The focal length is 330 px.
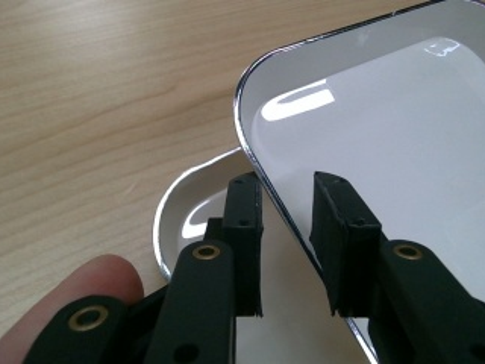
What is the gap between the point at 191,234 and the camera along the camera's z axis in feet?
0.485

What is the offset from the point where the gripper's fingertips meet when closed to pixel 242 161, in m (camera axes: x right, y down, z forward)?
(-0.015, -0.018, 0.053)

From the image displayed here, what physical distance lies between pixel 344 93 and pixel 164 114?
3.68 inches

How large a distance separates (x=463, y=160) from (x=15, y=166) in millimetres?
209

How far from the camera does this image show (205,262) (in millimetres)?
67

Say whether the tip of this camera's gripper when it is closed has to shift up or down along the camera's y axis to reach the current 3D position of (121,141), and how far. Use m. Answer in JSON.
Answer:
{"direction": "up", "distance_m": 0.027}

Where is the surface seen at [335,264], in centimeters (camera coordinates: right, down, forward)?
(2.3, 2.0, 7.9)

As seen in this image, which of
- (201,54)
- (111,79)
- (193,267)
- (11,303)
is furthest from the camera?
(201,54)

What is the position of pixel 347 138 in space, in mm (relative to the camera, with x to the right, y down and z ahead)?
(51, -21, 156)

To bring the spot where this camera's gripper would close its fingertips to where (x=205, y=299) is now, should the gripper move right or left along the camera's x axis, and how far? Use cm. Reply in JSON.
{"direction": "left", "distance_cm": 2.1}

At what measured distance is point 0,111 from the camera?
0.158 m

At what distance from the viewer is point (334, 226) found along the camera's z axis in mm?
80

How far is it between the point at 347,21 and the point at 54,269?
0.819ft

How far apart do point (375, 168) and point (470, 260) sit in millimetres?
56

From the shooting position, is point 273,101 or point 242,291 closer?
point 242,291

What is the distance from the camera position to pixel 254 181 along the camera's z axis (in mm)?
101

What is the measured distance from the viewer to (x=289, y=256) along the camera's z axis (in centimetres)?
14.6

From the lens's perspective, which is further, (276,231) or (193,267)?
(276,231)

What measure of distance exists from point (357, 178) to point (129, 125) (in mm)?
114

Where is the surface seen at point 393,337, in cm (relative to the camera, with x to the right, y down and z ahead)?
(3.0, 3.1, 6.5)

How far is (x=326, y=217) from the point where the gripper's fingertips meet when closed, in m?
0.027

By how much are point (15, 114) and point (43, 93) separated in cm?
1.7

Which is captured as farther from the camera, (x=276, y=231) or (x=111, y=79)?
(x=111, y=79)

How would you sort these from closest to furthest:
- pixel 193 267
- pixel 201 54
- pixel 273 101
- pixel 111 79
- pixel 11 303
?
pixel 193 267 → pixel 11 303 → pixel 273 101 → pixel 111 79 → pixel 201 54

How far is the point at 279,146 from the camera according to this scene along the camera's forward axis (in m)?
0.149

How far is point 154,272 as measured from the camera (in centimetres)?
13.7

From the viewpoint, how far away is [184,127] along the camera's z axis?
0.173 meters
